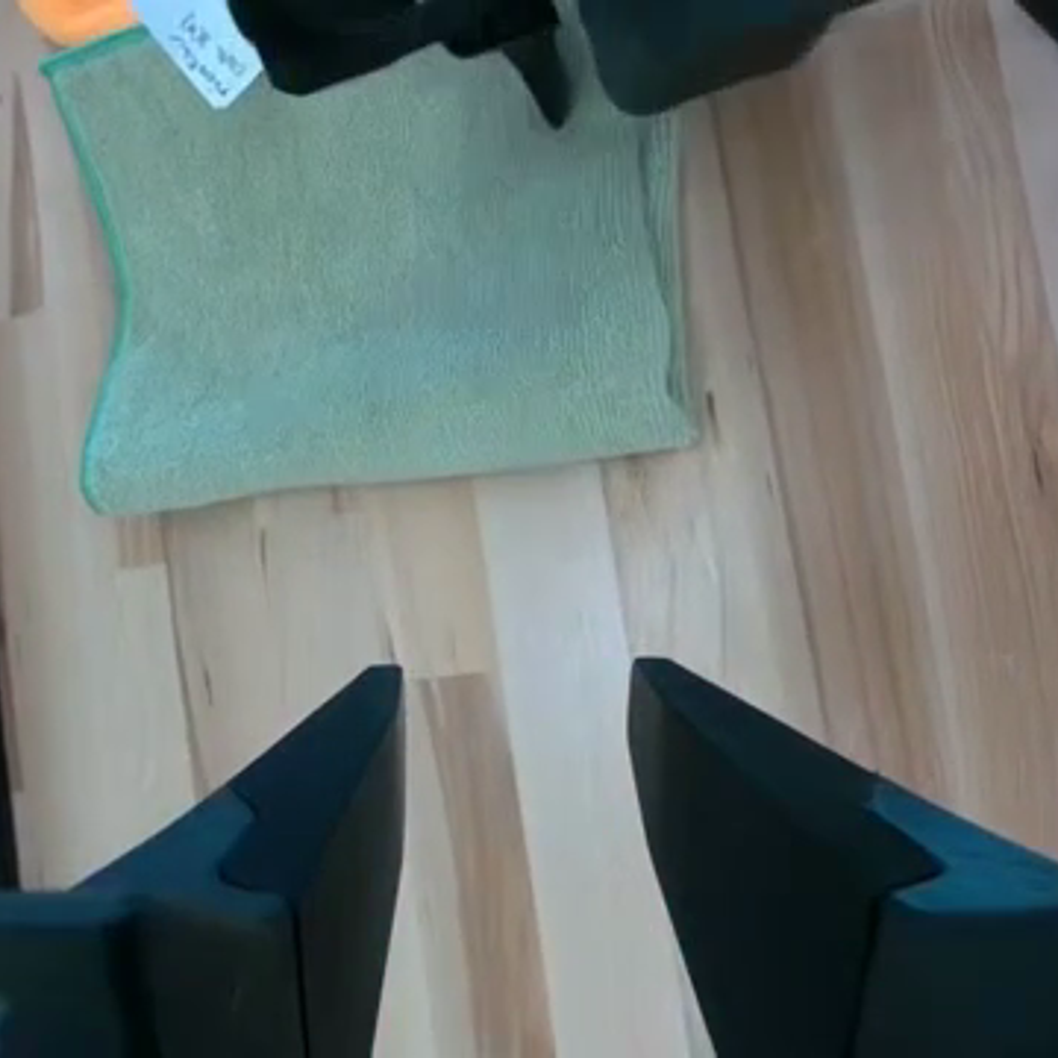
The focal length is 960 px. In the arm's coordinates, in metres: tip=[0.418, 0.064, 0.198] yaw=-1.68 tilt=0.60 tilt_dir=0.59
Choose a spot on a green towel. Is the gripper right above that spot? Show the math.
Green towel: at (392, 251)
Going straight down, the gripper lands at: (724, 657)
Offset right in the picture ~ -0.108 m
Offset up in the picture ~ 0.144 m
Picture right, in the arm's axes = (cos(yaw), sin(yaw)) = (cos(-1.68), sin(-1.68)) = (-0.109, -0.994)
Picture up, in the arm's axes = (-sin(yaw), cos(yaw)) = (0.994, -0.109)
Move = offset right * picture right + offset up * picture up = -0.108 * (-0.109, -0.994) + 0.144 * (0.994, -0.109) = (0.155, 0.092) m
Target = tip + move = (0.418, 0.064) + (0.155, 0.092) = (0.573, 0.156) m
Length of the move = sqrt(0.155**2 + 0.092**2) = 0.180 m
Lined up (within 0.02 m)? 0.180 >= 0.02, so no
